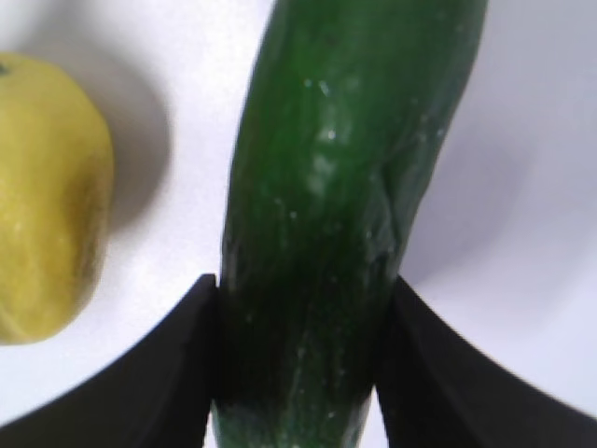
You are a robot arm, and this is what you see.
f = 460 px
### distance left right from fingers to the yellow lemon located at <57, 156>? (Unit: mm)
Left by 46 millimeters.

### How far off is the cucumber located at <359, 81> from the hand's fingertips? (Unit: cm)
6.9 centimeters.

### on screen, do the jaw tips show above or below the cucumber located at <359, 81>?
Below.

